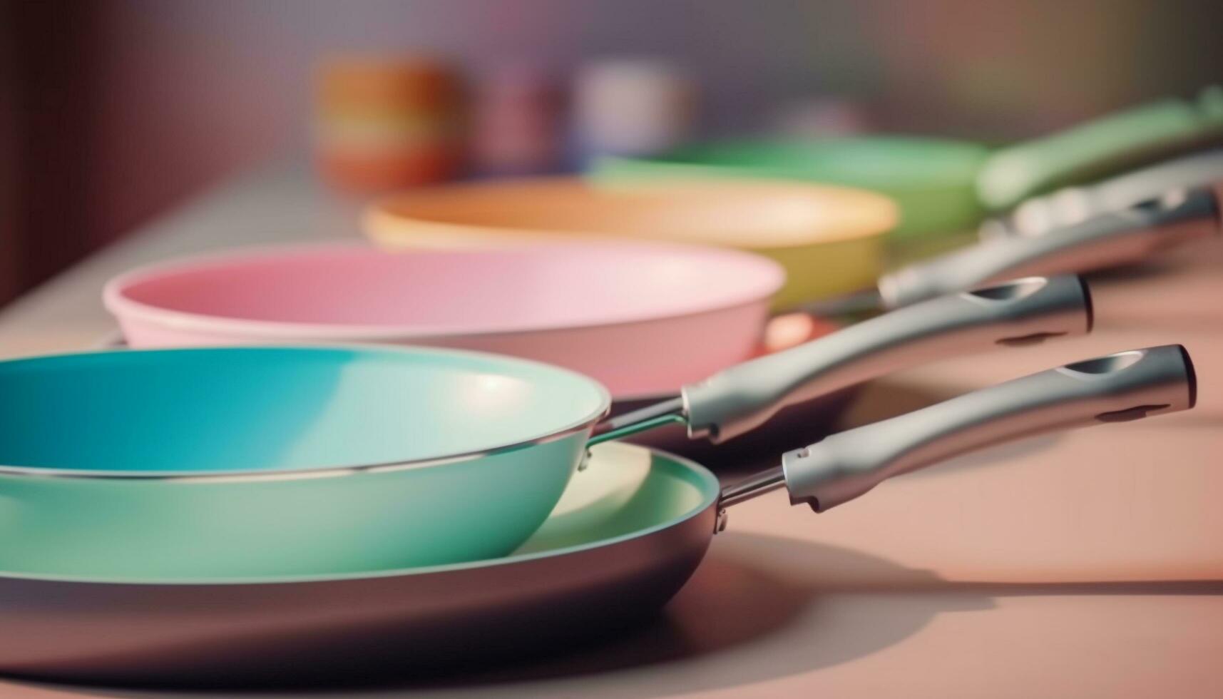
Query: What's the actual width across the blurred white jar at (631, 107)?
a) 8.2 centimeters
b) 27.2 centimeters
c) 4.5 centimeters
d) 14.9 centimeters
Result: a
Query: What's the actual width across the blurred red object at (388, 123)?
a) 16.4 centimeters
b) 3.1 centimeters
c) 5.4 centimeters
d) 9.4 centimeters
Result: d
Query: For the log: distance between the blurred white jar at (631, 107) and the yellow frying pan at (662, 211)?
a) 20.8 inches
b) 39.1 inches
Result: a
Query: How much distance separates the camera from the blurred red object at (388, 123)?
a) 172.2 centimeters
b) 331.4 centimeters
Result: a
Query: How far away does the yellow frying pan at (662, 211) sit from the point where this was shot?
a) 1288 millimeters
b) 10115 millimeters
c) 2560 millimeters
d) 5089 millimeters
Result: a
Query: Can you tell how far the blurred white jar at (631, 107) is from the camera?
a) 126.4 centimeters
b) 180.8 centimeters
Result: b
